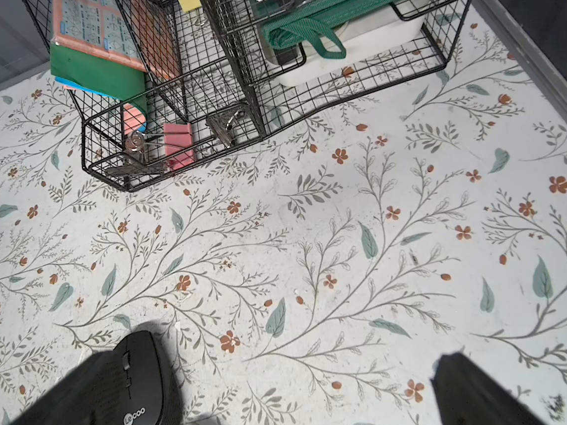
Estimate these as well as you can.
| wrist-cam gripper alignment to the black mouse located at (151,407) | left 11.6 centimetres, then down 20.9 centimetres |
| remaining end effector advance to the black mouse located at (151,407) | 11.5 centimetres |
